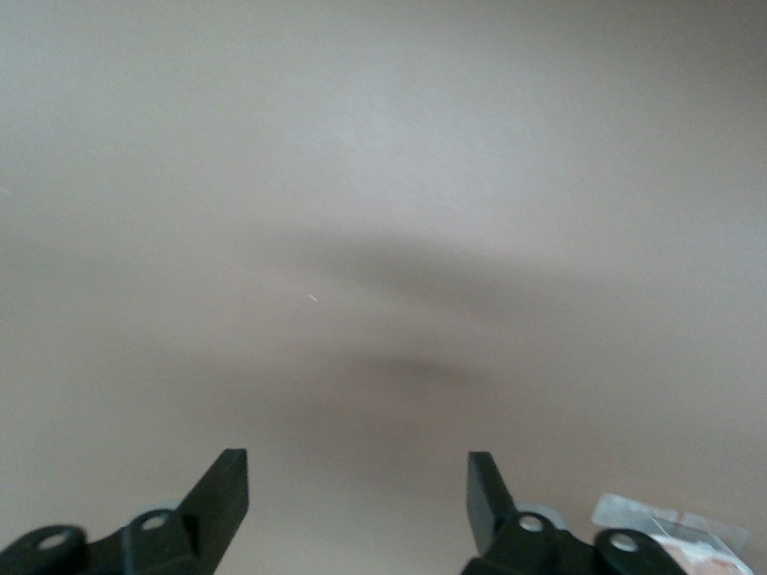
Using the gripper's own axes, the move from the fingertips to the box at (x=671, y=527) is 25.5cm to the right, 16.0cm down and 22.0cm forward.
